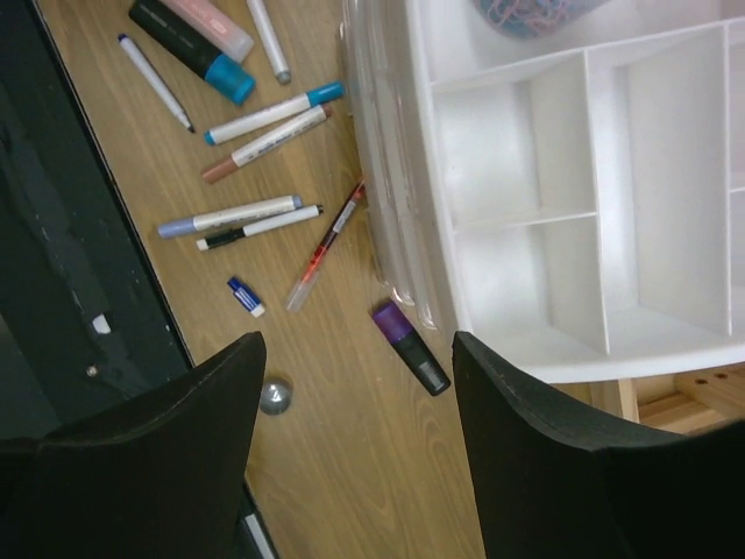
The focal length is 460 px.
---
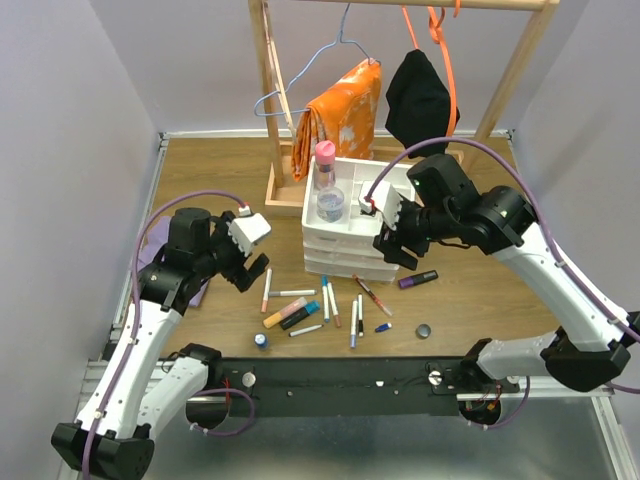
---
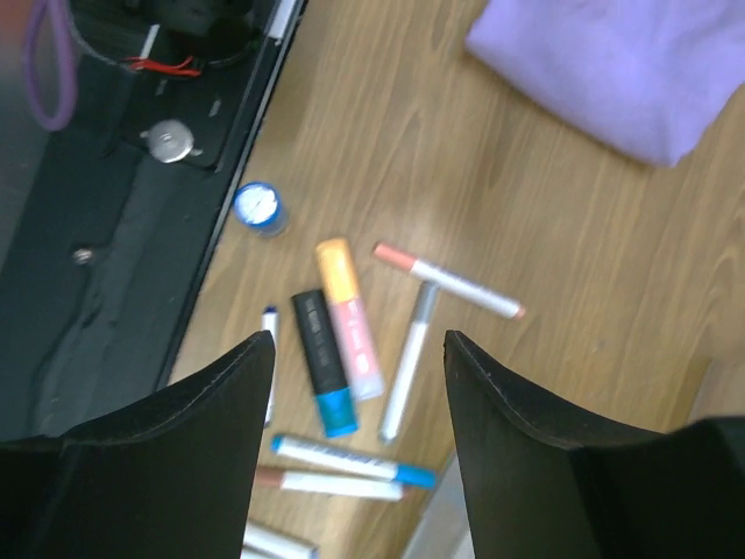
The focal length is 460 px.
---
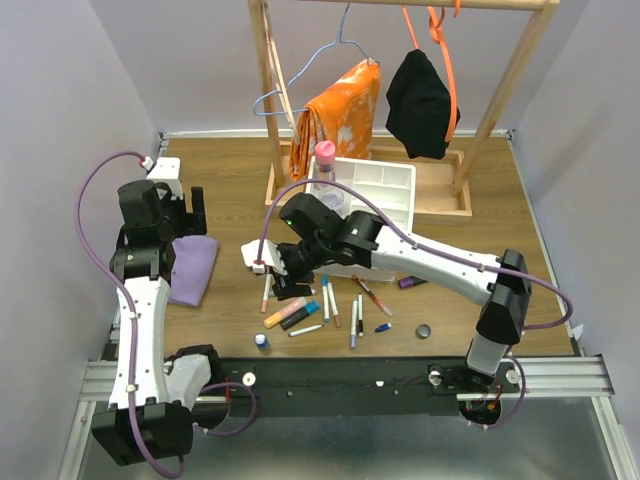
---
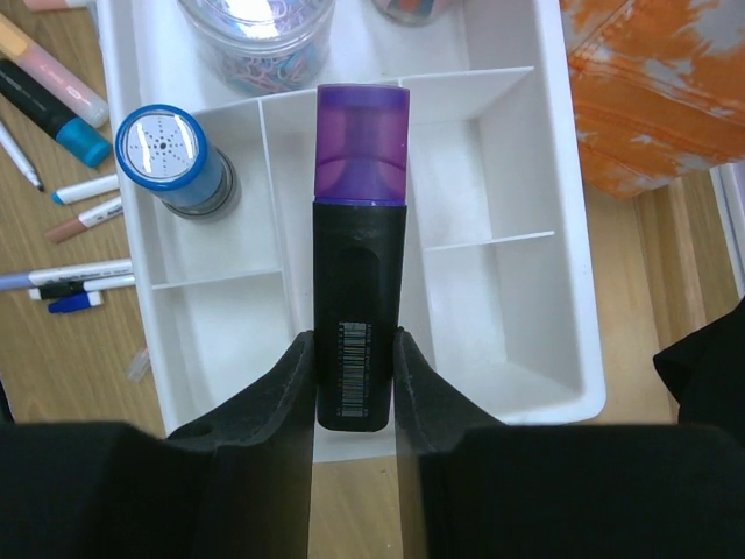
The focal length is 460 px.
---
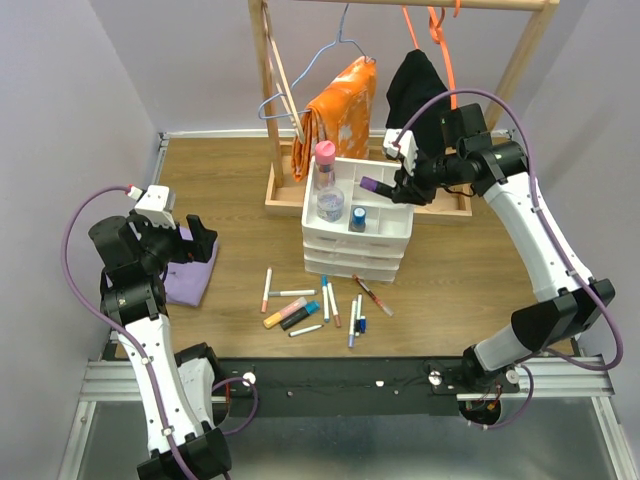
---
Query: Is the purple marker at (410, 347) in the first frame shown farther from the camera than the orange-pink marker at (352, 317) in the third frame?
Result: Yes
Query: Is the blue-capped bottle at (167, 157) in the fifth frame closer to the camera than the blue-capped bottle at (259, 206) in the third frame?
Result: Yes
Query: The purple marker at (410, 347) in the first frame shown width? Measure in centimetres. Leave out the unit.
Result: 2.6
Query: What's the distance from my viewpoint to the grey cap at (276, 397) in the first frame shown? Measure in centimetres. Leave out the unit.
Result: 42.0
